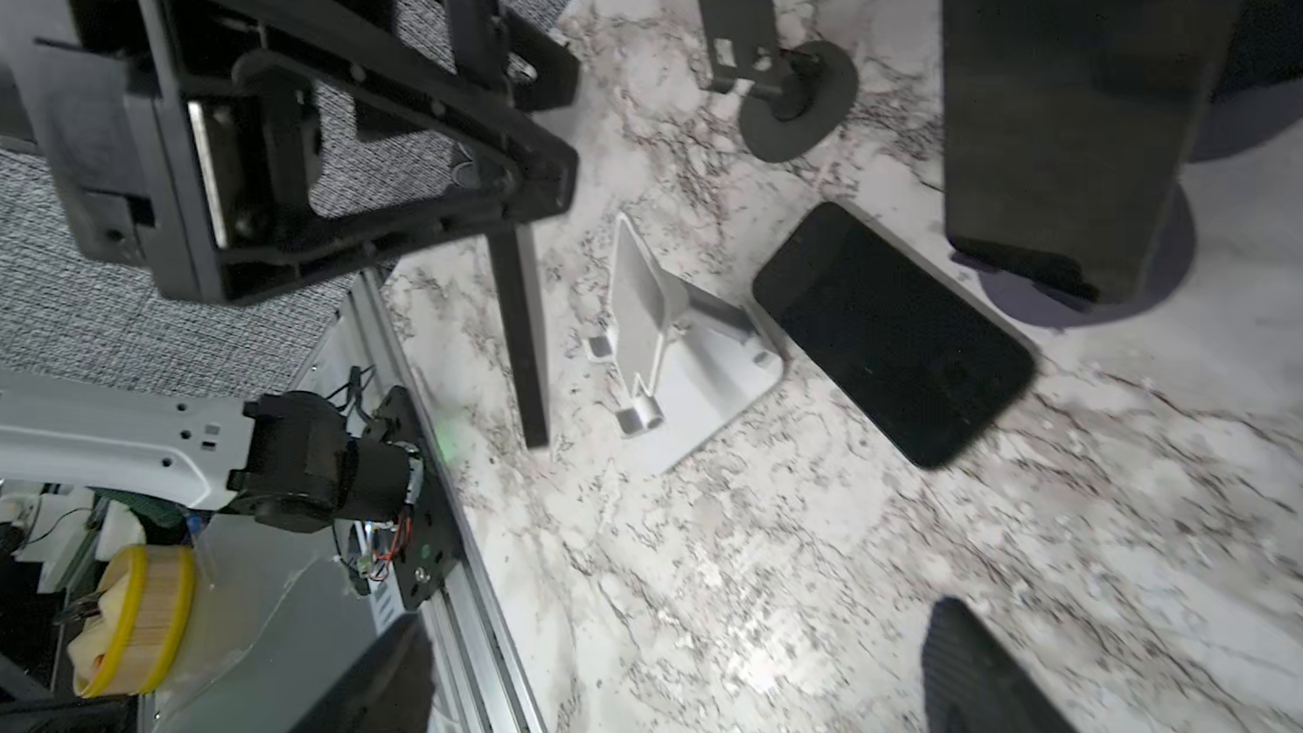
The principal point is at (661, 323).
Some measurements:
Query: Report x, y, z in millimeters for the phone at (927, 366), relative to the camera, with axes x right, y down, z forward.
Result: (141, 24, 292)
